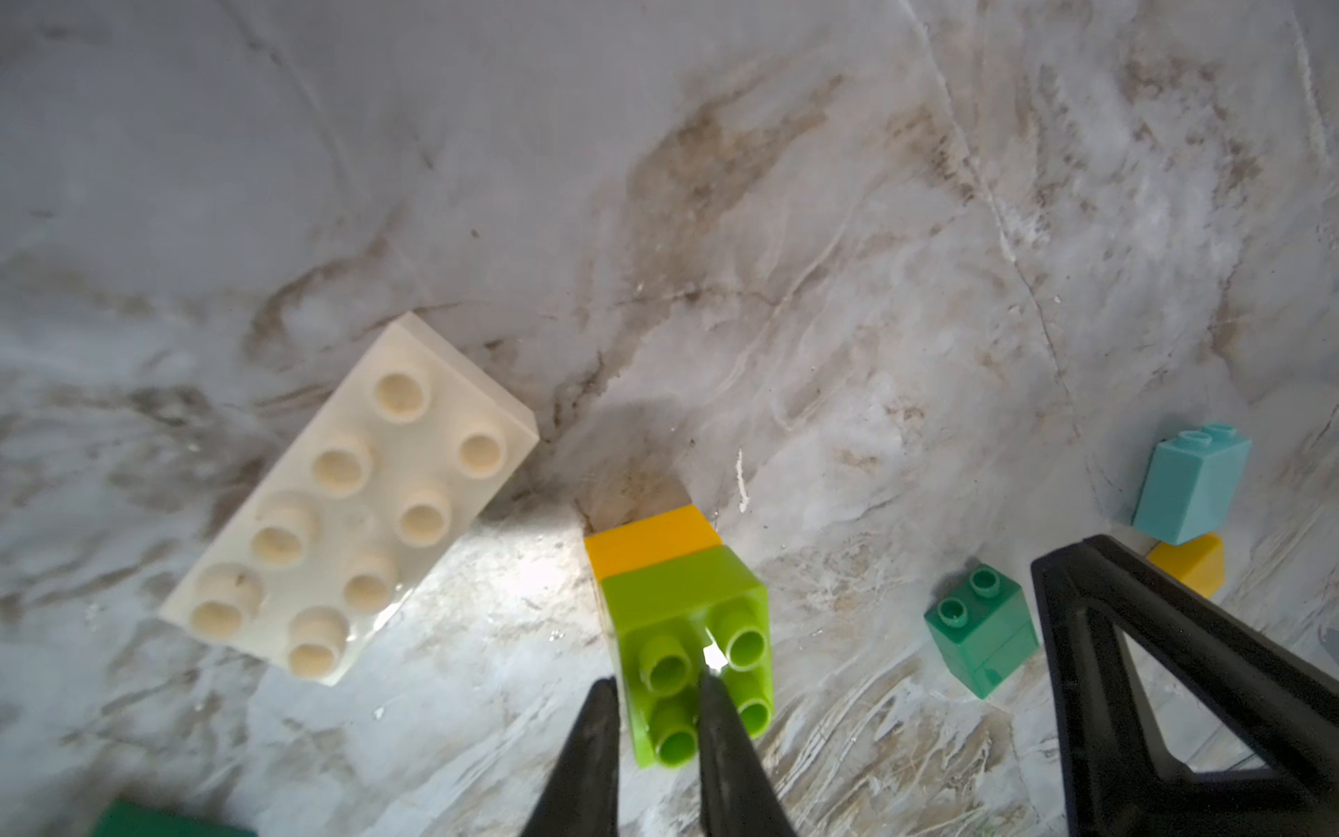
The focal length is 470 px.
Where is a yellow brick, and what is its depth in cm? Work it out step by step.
Position in the image: (653, 538)
Edges: (590, 560), (709, 524)
Span in pixels = sqrt((709 - 590)^2 + (560 - 524)^2) = 124 px
True span ≈ 3.0 cm
Depth = focal length * true span / span in pixels = 470 * 3.0 / 124 = 11.4 cm
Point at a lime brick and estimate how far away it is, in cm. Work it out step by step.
Position in the image: (688, 622)
Edges: (621, 671), (770, 642)
Span in pixels = sqrt((770 - 621)^2 + (671 - 642)^2) = 152 px
True span ≈ 3.0 cm
Depth = focal length * true span / span in pixels = 470 * 3.0 / 152 = 9.3 cm
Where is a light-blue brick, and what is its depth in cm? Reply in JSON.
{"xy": [1190, 483], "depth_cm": 18.8}
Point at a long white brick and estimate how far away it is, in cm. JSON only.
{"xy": [346, 507], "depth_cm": 8.4}
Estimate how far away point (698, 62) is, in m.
0.098
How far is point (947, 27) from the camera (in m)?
0.113
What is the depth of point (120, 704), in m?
0.100
